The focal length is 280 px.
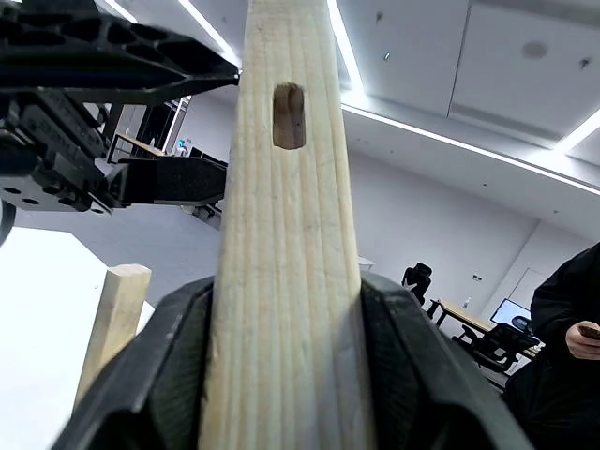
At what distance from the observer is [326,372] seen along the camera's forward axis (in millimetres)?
70

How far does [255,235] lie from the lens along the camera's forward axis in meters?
0.084

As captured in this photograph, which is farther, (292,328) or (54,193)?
(54,193)

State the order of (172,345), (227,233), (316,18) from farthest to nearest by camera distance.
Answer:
(316,18) → (227,233) → (172,345)

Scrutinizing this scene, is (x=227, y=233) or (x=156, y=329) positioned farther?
(x=227, y=233)

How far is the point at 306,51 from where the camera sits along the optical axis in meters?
0.109

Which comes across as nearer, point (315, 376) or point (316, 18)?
point (315, 376)

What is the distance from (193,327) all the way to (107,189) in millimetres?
133

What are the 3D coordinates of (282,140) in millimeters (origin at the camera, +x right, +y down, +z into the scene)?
(-6, -38, 105)

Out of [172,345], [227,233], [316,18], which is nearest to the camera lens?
[172,345]

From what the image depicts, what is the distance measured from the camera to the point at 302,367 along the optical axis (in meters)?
0.070

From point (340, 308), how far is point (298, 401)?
0.025 m

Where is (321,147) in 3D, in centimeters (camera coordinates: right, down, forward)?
(0.8, -3.2, 9.5)

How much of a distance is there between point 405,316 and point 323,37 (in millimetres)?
111

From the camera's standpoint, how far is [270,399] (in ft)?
0.221

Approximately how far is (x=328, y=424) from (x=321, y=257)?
41 mm

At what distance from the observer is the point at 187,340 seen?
0.215 feet

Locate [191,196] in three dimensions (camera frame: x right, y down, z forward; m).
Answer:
(-0.060, -0.026, 0.160)

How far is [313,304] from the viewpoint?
0.252 ft

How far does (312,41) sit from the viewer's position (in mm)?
112

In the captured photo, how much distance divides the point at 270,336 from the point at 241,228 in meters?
0.032

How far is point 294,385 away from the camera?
6.9 cm
